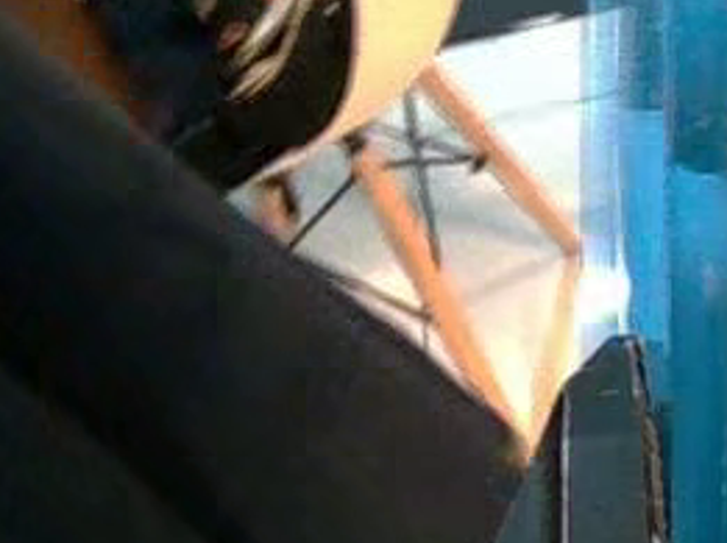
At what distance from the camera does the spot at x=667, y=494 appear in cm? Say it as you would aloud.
eight centimetres

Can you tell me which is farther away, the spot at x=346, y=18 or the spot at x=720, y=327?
the spot at x=346, y=18

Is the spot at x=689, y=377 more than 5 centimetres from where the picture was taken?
yes

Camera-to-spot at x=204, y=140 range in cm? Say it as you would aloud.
eighty-three centimetres

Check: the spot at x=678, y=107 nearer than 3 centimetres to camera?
no

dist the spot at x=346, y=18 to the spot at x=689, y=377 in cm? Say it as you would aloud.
seventy-seven centimetres

